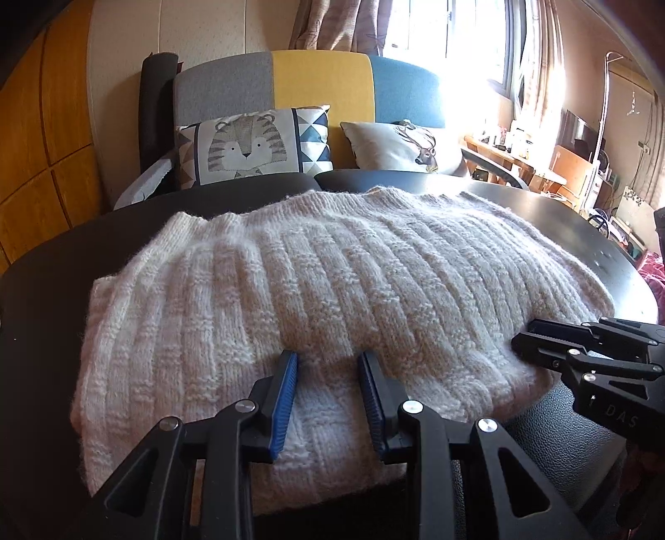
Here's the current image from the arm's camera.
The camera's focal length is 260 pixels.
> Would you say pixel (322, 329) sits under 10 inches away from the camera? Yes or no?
yes
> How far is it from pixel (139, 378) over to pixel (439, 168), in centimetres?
99.0 centimetres
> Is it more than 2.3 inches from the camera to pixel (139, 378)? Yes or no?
yes
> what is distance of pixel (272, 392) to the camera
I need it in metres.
0.082 metres
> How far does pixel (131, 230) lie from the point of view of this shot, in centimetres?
28.5 centimetres
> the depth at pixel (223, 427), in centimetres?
6.4 centimetres
